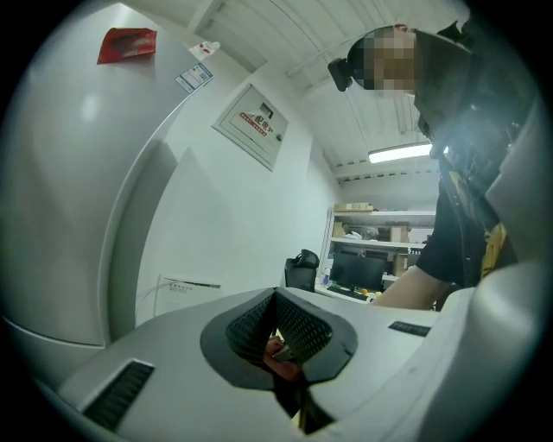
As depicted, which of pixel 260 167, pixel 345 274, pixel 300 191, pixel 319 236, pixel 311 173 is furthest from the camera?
pixel 319 236

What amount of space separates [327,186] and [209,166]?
1.98 m

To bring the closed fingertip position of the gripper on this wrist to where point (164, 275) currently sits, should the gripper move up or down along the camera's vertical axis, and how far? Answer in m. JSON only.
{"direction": "down", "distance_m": 0.189}

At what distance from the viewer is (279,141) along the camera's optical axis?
925 millimetres

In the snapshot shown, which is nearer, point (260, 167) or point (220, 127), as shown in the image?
point (220, 127)

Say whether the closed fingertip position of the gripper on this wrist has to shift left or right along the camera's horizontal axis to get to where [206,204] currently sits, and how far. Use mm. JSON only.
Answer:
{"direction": "left", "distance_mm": 343}

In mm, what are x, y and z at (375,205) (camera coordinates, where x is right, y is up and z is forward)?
(2017, 321, 2239)

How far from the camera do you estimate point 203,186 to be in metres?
0.57

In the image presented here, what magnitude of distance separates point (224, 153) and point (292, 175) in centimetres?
58.8

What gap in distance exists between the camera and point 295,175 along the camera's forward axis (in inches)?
42.20

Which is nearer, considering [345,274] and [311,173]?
[345,274]

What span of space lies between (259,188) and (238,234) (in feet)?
1.05

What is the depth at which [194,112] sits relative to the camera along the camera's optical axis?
19.58 inches

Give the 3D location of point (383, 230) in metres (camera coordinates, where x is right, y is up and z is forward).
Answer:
(1.811, -0.168, 1.819)

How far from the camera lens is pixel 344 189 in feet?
8.72

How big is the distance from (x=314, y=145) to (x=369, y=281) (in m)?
2.00

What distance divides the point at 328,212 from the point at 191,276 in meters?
2.06

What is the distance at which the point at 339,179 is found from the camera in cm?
262.4

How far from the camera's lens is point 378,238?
6.011 feet

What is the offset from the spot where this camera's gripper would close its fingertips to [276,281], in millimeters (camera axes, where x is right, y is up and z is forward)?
(6, -413, 831)

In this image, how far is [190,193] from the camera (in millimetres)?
533

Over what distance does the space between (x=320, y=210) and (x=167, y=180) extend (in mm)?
1848

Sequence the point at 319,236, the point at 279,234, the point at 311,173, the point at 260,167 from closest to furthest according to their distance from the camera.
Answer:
the point at 260,167 → the point at 279,234 → the point at 311,173 → the point at 319,236

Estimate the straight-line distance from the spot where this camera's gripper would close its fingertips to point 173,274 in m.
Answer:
0.62

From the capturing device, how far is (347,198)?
100.41 inches

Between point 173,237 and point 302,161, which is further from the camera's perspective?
point 302,161

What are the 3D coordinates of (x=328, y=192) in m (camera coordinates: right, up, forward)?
(0.929, 0.502, 2.137)
